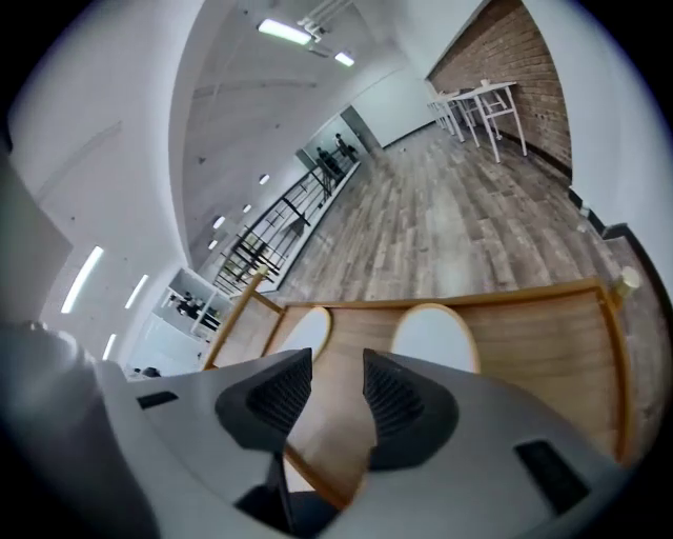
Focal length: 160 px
Operator: Which of these two is further from the camera: point (417, 135), point (293, 393)? Answer in a sentence.
Robot: That would be point (417, 135).
Operator: Tell me the distance from the viewpoint to point (312, 299). Answer in a sentence.
Robot: The depth is 1.71 m.
Operator: Point (409, 142) closer than point (263, 308)?
Robot: No
